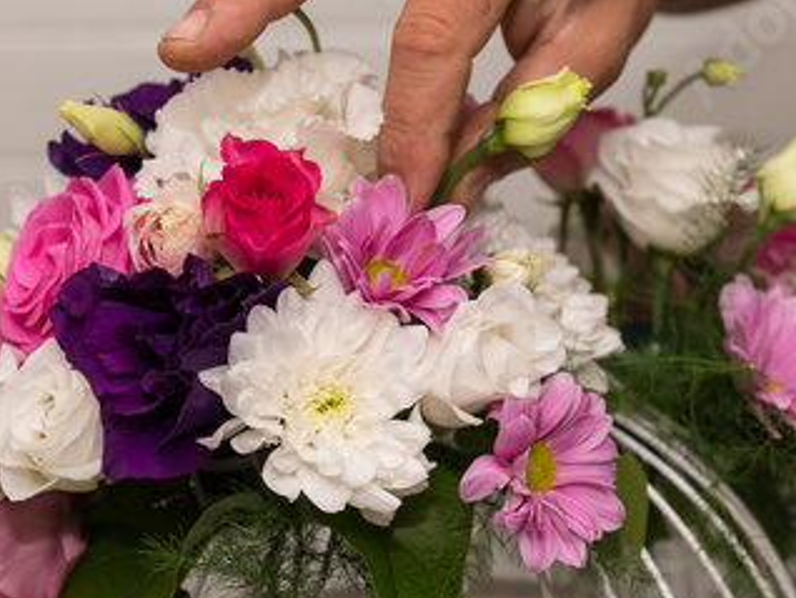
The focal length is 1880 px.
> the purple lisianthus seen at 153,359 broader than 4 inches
no
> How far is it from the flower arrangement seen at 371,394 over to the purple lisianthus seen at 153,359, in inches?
2.2
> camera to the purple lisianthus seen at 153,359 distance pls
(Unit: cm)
47.7
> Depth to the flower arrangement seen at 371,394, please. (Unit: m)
0.473
